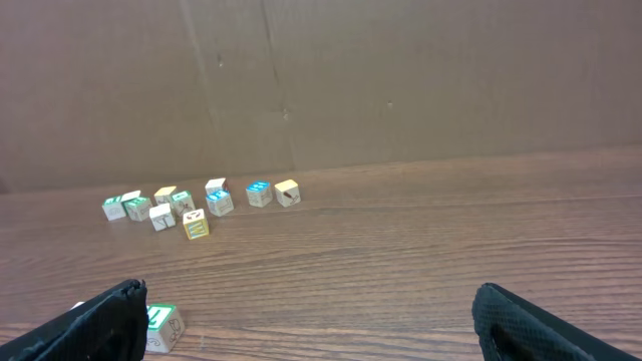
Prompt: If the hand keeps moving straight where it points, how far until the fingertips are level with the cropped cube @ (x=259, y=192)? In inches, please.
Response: 15.8 inches forward.

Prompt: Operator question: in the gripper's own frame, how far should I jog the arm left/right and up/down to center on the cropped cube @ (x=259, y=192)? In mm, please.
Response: Shift 98 millimetres to the left and 168 millimetres down.

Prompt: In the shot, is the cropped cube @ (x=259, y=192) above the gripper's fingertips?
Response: Yes.

